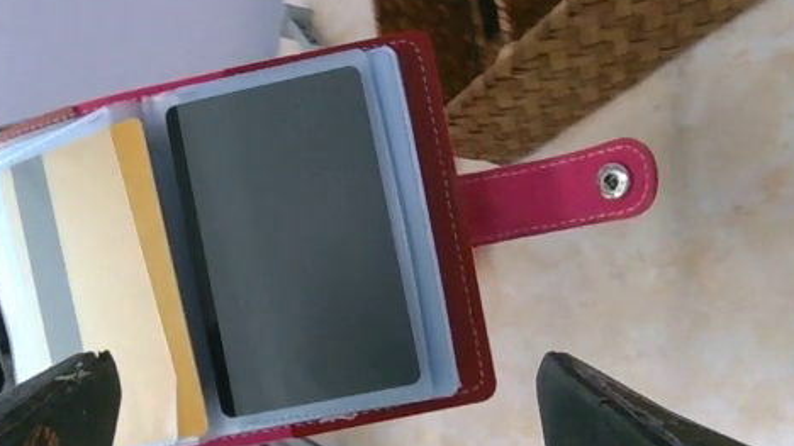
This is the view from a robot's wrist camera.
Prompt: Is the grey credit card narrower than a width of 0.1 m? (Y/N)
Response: Y

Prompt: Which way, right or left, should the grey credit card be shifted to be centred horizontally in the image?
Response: Right

